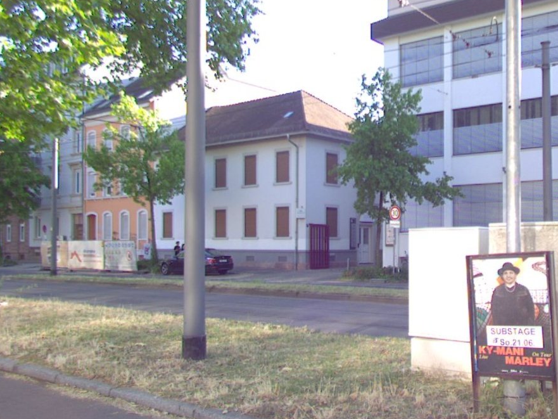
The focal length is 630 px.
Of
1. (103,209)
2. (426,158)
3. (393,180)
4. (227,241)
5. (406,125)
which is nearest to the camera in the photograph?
(393,180)

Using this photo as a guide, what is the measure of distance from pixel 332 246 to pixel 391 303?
22.5 m

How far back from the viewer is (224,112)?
49808mm

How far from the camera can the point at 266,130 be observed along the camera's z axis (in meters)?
40.1

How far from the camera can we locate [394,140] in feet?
92.9

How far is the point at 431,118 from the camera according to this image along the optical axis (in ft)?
109

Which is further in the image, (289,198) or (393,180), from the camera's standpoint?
(289,198)

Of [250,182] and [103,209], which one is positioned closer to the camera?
[250,182]

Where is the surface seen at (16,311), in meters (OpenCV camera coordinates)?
(-4.80, 1.87, 12.69)

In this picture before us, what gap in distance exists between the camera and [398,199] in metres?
27.9

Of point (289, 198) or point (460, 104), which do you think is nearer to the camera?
point (460, 104)

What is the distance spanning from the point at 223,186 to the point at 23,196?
18.2 m

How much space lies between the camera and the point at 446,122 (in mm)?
30685

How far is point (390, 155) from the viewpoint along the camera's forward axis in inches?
1086

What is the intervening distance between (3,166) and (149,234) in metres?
15.2

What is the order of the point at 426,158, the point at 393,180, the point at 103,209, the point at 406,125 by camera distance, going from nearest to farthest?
the point at 393,180, the point at 406,125, the point at 426,158, the point at 103,209

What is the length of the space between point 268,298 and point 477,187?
14488 millimetres

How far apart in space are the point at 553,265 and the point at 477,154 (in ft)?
87.9

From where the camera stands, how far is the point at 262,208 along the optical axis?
3968 cm

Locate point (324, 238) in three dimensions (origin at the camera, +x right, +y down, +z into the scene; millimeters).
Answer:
(2812, 1686, 38052)

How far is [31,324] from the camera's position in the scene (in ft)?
34.5

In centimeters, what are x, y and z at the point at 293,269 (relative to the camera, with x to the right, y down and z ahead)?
(94, 346, 3745)

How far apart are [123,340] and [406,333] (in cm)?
491
